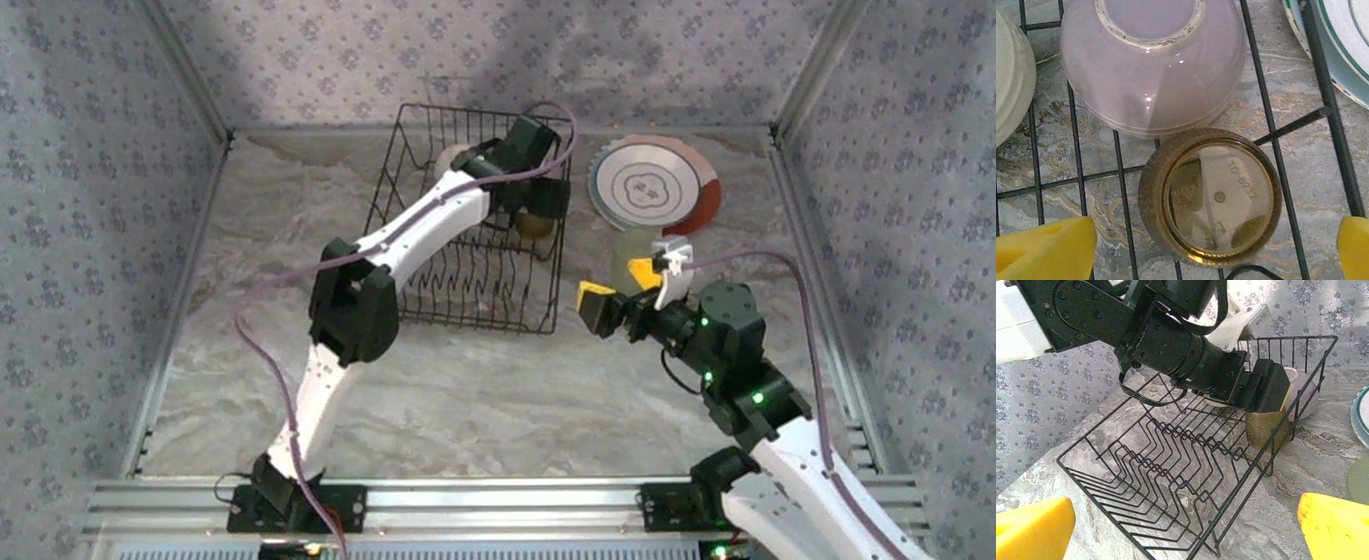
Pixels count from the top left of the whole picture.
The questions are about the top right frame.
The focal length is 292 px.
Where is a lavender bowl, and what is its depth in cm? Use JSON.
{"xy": [1153, 37], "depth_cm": 13.3}
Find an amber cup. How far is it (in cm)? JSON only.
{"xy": [1210, 198], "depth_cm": 10.9}
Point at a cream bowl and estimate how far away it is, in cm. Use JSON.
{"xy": [997, 79], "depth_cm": 15.6}
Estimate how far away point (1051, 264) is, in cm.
7.0
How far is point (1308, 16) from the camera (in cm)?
11.5
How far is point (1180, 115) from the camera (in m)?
0.158
